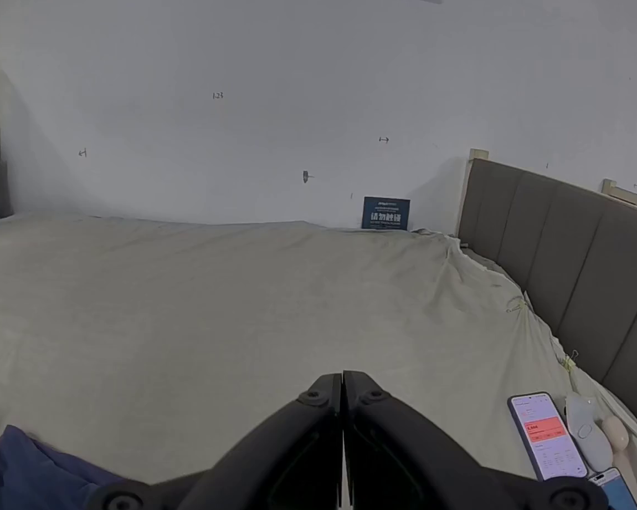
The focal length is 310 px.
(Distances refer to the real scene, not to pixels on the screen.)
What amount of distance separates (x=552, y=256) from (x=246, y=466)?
0.701m

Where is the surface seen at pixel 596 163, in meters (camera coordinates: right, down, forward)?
(1.291, -0.415, 1.035)

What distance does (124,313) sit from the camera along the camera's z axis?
0.550 metres

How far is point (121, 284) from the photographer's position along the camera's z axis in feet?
2.123

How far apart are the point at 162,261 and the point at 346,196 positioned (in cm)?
67.4

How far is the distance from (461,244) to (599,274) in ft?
1.869

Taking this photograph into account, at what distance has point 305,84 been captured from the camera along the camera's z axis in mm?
985

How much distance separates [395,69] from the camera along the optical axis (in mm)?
954

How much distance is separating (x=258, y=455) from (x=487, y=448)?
407 mm

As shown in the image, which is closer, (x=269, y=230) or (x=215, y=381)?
(x=215, y=381)

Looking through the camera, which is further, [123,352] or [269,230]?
[269,230]

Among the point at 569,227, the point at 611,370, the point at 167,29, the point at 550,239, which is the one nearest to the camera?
the point at 611,370

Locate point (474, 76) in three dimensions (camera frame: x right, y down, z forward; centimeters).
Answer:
(57.0, -66.3, 94.3)

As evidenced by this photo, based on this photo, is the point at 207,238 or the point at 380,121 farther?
the point at 380,121

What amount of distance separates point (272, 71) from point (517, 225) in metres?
0.919

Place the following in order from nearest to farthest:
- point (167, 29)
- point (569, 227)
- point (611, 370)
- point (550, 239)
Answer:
point (611, 370), point (569, 227), point (550, 239), point (167, 29)

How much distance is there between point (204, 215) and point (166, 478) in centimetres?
100.7

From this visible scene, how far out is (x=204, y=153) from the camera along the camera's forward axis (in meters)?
1.079

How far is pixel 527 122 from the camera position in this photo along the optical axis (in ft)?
3.267

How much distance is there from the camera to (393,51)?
0.930 meters

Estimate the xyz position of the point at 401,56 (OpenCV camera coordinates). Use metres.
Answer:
(0.279, -0.698, 0.934)

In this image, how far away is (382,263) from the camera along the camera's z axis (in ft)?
2.727

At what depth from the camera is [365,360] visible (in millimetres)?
491
